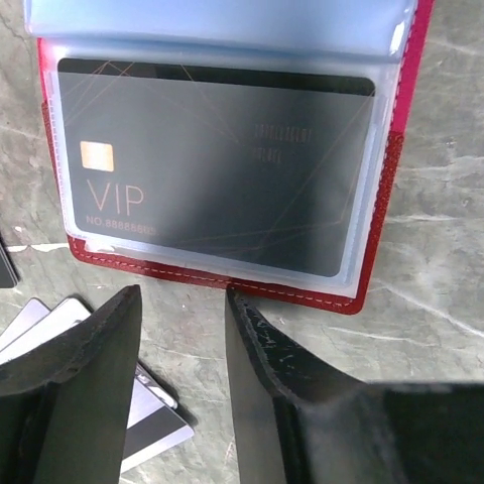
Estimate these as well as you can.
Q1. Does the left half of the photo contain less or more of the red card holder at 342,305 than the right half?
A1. Less.

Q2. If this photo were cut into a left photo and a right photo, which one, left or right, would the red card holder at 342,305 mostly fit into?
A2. Right.

